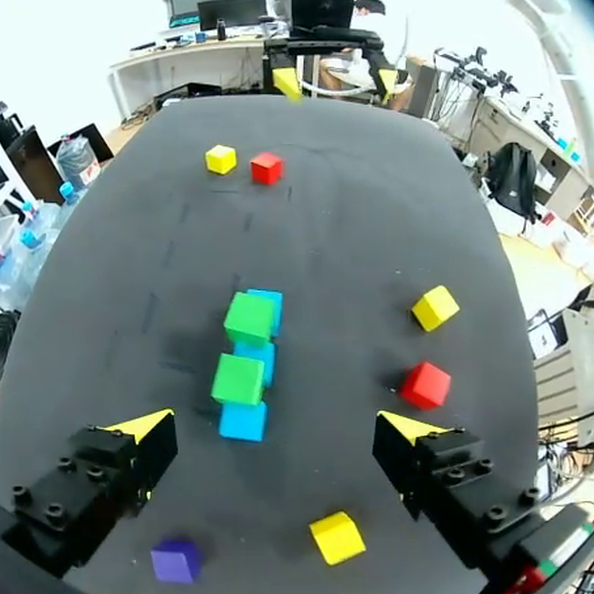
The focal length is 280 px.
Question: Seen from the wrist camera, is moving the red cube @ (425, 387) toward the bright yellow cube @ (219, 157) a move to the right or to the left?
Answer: Left.

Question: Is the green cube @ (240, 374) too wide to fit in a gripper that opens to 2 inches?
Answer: No.

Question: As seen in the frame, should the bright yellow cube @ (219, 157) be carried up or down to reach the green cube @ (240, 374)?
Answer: Down.

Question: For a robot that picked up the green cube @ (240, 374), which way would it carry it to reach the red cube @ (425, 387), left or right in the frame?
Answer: Right.

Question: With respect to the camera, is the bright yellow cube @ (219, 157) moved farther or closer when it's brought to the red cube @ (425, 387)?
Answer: Closer.

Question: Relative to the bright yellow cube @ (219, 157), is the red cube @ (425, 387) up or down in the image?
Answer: Down.

